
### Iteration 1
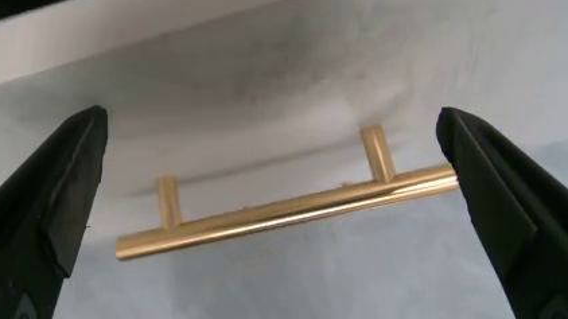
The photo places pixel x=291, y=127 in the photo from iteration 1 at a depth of 20.4 cm.

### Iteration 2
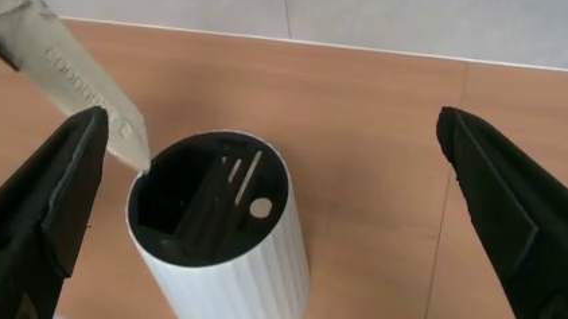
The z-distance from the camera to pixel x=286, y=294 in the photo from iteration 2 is 43.8 cm.
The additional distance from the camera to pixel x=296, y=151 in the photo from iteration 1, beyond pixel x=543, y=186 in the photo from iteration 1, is 13.0 cm.
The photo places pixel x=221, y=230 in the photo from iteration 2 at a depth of 37.2 cm.
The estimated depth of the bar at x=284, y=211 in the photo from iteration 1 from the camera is 21.7 cm.
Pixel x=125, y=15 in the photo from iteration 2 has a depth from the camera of 94.6 cm.
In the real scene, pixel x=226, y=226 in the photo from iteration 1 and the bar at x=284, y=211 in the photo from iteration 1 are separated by 2.9 cm, point to point.
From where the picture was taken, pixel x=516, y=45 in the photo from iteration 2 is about 71.0 cm away.
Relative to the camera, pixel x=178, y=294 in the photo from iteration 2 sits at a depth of 38.3 cm.
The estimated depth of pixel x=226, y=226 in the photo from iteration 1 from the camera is 21.7 cm.
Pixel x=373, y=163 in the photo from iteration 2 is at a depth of 65.2 cm.
